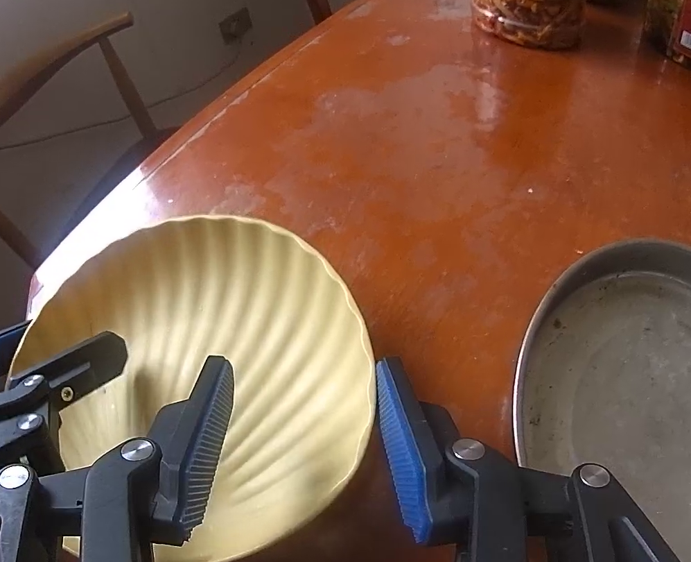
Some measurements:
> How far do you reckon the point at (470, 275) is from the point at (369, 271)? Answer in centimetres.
4.3 cm
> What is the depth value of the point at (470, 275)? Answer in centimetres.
17.1 cm
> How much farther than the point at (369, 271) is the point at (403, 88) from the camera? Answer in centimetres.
7.2 cm
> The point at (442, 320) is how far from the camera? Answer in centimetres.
16.2 cm
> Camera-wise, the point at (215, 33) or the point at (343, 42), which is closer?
the point at (343, 42)
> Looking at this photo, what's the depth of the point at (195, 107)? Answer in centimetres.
102.0 cm
